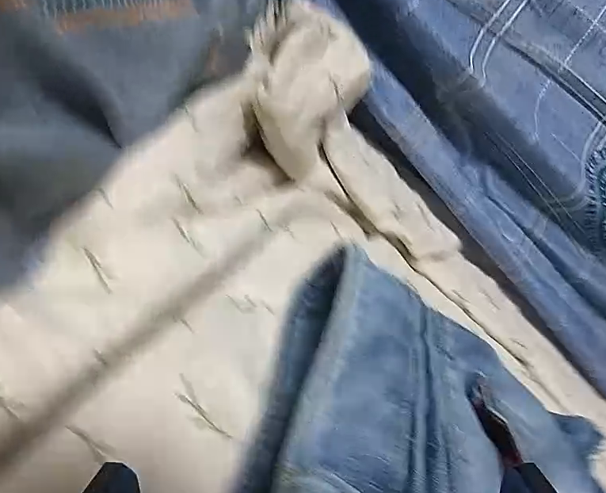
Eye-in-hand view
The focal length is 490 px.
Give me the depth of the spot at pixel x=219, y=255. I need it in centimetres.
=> ~22.1 centimetres
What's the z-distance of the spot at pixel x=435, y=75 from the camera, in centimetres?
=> ~40.8 centimetres
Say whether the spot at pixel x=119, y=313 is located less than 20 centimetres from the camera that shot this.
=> Yes
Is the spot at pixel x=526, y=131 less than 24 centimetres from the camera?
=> No
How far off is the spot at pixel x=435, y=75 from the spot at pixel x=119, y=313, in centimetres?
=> ~35.2 centimetres
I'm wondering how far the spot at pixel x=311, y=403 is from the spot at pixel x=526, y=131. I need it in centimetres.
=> ~37.2 centimetres
